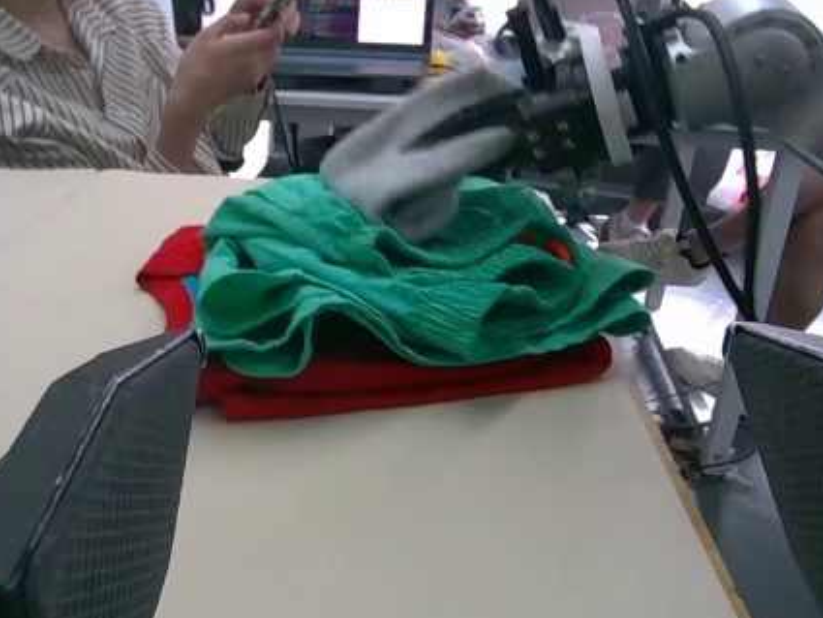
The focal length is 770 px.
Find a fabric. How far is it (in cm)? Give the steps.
Location: (483, 295)
Edges: (202, 282), (609, 255)
Size in the image = sqrt((609 - 202)^2 + (282 - 255)^2) = 408 px
Real size: about 20.4 cm
Distance = focal length * real size / size in the image = 770 * 20.4 / 408 = 38.5 cm
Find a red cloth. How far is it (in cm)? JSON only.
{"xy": [374, 378], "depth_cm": 34.4}
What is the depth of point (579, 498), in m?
0.298
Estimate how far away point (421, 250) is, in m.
0.391
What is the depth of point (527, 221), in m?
0.410
